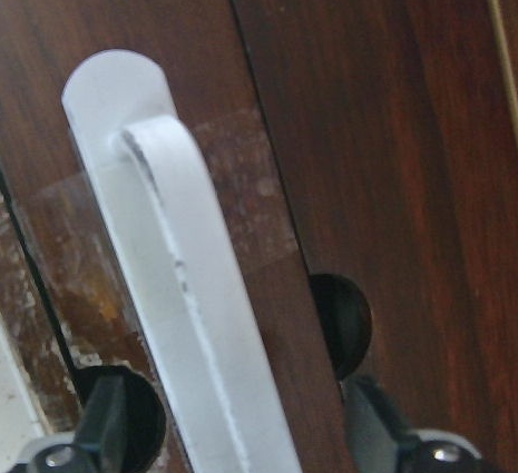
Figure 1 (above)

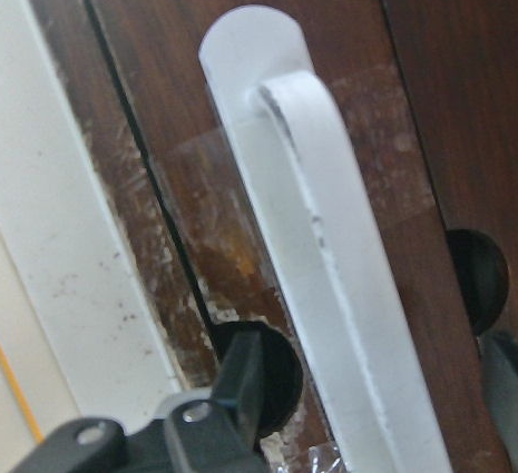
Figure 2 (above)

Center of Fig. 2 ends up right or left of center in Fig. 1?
left
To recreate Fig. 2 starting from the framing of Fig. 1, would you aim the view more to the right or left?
left
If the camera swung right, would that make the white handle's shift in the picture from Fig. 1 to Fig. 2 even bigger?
no
